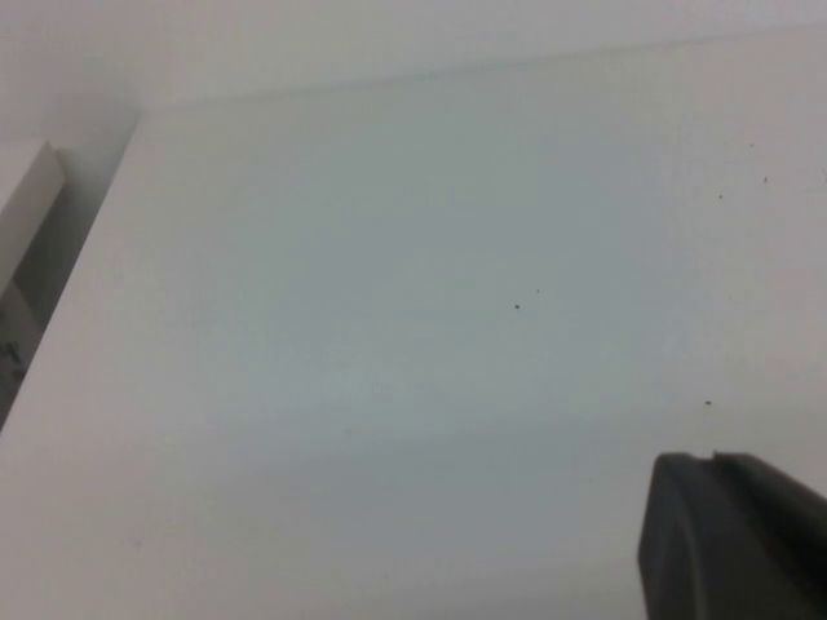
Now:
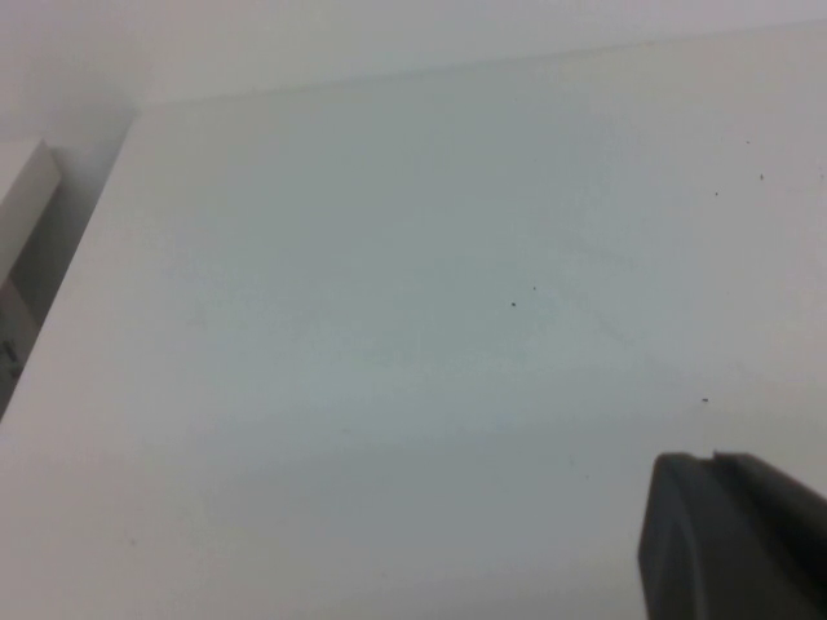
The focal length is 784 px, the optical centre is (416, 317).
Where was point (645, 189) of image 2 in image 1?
[648, 191]
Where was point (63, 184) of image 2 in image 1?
[68, 186]
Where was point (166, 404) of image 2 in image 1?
[168, 405]
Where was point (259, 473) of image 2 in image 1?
[260, 474]
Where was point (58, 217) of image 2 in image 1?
[63, 220]
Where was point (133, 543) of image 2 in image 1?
[135, 543]
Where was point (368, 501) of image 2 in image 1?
[370, 503]
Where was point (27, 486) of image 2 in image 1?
[29, 486]
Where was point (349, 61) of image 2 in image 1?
[353, 64]
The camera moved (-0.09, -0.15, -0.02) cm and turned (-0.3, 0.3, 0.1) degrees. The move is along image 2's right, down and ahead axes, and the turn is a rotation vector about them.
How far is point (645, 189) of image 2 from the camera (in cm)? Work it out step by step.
Match in image 1: (648, 191)
Lens distortion: small
With the camera's turn undone = (648, 191) rotated by (0.3, -0.3, -0.1) degrees = (644, 187)
Parallax in y = 187 - 189 = -2 px, too small to triangulate
Depth by eye: about 45.5 cm
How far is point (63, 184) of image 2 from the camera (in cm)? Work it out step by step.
Match in image 1: (68, 186)
Lens distortion: small
With the camera's turn undone = (68, 186) rotated by (0.3, -0.3, -0.1) degrees = (63, 182)
Parallax in y = 182 - 184 = -2 px, too small to triangulate
Depth by eye: about 66.1 cm
